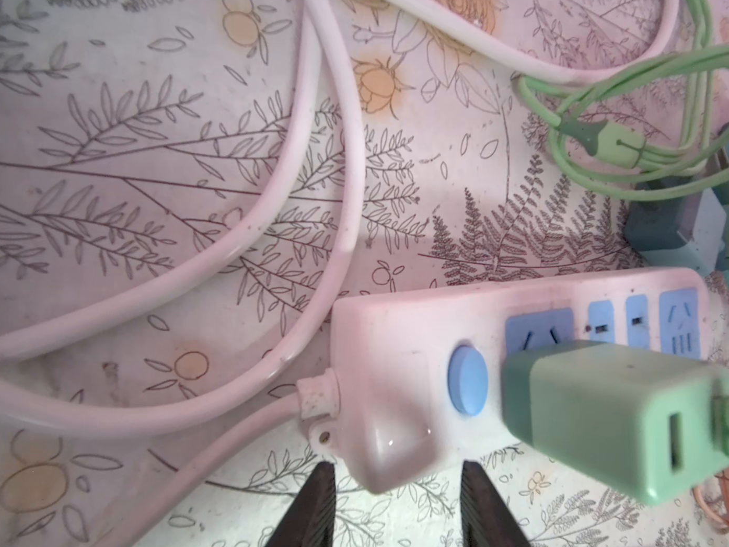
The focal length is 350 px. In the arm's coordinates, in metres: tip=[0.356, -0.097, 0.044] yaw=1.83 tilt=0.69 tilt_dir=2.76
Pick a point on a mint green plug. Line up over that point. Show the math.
Mint green plug: at (614, 413)
Going straight down, the gripper lands at: (403, 474)
Gap right in the image ≈ 0.035 m
Gap up in the image ≈ 0.021 m
Image right, in the arm's axes = (cos(yaw), sin(yaw)) = (cos(1.83), sin(1.83)) = (-0.256, 0.967)
Image up, in the arm's axes = (-sin(yaw), cos(yaw)) = (-0.967, -0.256)
Move = gap right · image right + gap up · image up = 0.035 · (-0.256, 0.967) + 0.021 · (-0.967, -0.256) = (-0.029, 0.028) m
Target = tip + move = (0.356, -0.097) + (-0.029, 0.028) = (0.327, -0.069) m
Distance to move = √((-0.029)² + 0.028²) = 0.040 m
Lined up before the move (within 0.02 m)? 0.040 ≥ 0.02, so no
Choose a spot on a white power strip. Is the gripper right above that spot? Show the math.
White power strip: at (403, 385)
Going straight down, the gripper lands at: (403, 474)
Gap right in the image ≈ -0.001 m
Gap up in the image ≈ 0.023 m
Image right, in the arm's axes = (cos(yaw), sin(yaw)) = (cos(1.83), sin(1.83)) = (-0.256, 0.967)
Image up, in the arm's axes = (-sin(yaw), cos(yaw)) = (-0.967, -0.256)
Move = gap right · image right + gap up · image up = -0.001 · (-0.256, 0.967) + 0.023 · (-0.967, -0.256) = (-0.022, -0.007) m
Target = tip + move = (0.356, -0.097) + (-0.022, -0.007) = (0.334, -0.104) m
Distance to move = √((-0.022)² + (-0.007)²) = 0.023 m
Lined up (within 0.02 m)? 0.023 ≥ 0.02, so no
